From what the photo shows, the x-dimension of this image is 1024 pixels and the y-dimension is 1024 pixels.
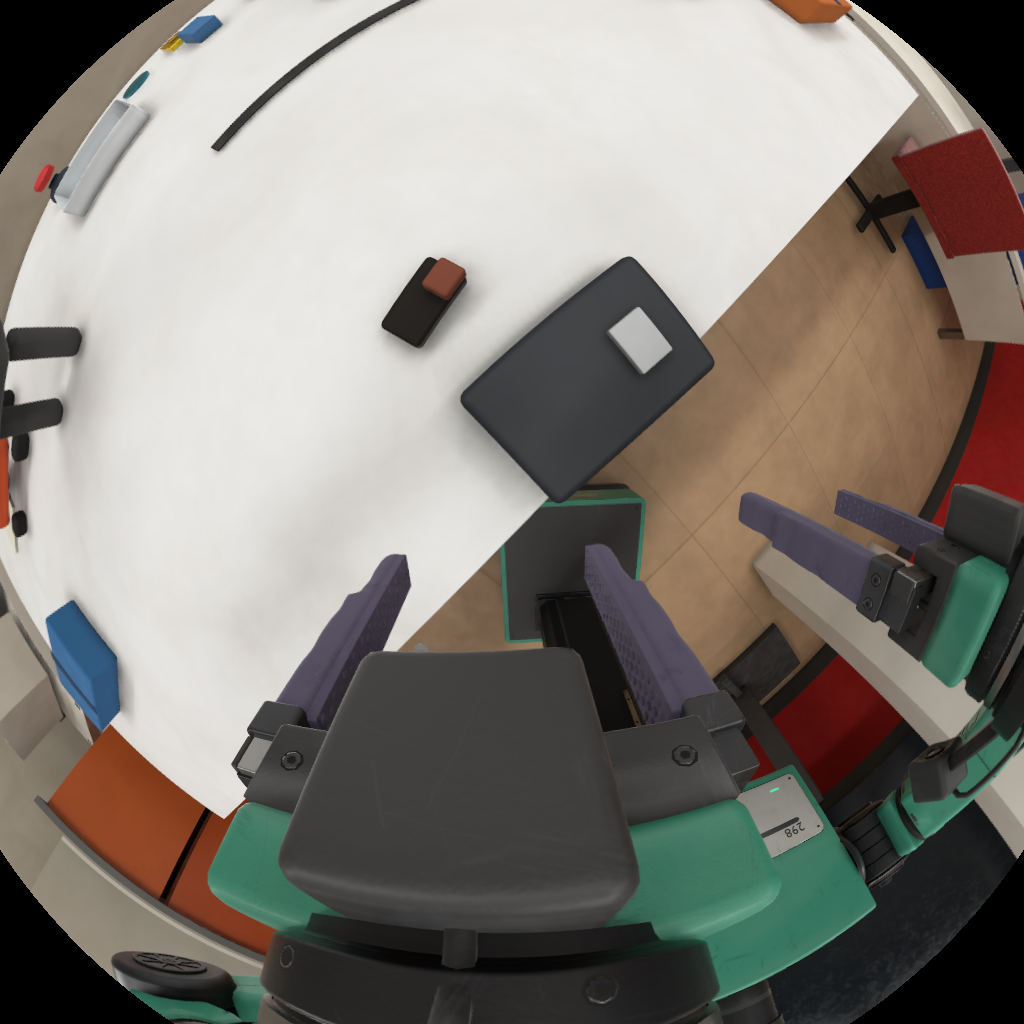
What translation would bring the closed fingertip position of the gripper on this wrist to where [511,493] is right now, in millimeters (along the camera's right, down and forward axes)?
(7, -45, 232)

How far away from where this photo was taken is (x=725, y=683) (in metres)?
1.379

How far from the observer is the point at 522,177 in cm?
29.0

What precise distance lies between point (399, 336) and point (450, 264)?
87 mm

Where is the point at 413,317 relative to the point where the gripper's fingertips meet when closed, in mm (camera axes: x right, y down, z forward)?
(-89, -216, 153)

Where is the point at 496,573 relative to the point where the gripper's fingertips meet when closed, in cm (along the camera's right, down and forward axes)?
(-4.6, 18.6, 108.8)

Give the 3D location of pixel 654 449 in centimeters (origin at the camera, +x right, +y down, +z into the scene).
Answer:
(46.7, -20.5, 114.0)

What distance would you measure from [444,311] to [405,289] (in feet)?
0.154

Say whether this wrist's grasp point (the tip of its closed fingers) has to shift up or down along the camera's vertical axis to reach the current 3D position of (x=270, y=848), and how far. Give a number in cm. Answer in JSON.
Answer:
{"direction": "down", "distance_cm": 2.3}

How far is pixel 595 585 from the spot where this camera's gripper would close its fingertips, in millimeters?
47

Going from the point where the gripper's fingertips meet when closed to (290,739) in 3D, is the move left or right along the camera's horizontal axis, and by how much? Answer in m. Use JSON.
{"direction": "left", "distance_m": 0.034}

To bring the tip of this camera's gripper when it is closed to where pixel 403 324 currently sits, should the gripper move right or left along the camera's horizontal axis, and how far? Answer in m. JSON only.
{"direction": "left", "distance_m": 0.100}

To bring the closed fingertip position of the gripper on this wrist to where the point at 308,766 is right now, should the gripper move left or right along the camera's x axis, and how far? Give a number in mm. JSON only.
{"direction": "left", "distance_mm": 28}

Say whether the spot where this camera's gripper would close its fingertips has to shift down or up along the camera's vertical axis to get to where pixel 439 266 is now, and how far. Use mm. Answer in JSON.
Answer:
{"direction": "up", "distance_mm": 255}

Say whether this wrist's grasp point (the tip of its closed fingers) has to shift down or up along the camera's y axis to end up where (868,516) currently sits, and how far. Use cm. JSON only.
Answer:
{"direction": "up", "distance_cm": 2.2}

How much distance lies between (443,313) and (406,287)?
48 millimetres

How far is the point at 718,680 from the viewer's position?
4.690ft

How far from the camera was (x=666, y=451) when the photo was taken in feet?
3.748

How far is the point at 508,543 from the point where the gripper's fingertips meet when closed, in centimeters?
79.8

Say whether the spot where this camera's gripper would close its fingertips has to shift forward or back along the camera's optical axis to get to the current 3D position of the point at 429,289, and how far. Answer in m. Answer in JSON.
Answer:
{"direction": "forward", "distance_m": 0.133}
